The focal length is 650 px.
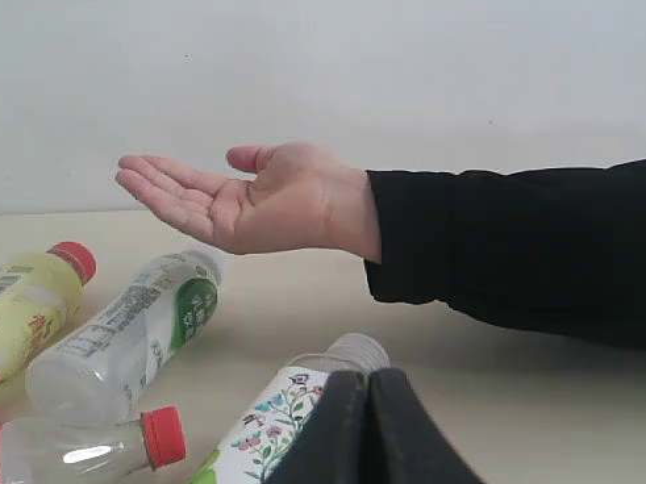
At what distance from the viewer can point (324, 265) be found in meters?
0.60

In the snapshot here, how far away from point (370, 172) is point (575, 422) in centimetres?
20.3

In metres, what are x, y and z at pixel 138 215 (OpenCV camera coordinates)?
(-0.205, -0.030, 0.740)

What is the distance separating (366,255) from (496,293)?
0.08 meters

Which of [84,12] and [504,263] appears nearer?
[504,263]

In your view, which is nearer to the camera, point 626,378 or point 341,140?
point 626,378

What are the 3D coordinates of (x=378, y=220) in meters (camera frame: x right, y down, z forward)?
(0.032, -0.013, 0.378)

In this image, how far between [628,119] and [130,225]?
1.750ft

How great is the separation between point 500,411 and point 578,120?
0.36m

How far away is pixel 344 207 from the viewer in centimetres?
38.1

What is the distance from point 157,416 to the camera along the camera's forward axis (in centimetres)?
33.8

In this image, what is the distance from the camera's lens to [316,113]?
67.6cm

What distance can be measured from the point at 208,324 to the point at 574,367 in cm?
28.2

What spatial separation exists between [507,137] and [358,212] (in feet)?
1.15

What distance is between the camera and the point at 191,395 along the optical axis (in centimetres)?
45.7

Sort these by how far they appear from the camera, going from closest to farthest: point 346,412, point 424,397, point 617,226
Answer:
point 346,412 < point 617,226 < point 424,397

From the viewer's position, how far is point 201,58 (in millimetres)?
657

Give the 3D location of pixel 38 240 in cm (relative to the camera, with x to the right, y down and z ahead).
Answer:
(-29.7, -0.2, 70.4)

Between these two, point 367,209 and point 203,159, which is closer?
point 367,209

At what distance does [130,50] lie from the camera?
66.1cm

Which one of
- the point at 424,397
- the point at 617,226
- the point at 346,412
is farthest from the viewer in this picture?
the point at 424,397

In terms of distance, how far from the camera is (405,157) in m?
0.69

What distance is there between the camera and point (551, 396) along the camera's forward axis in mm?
424
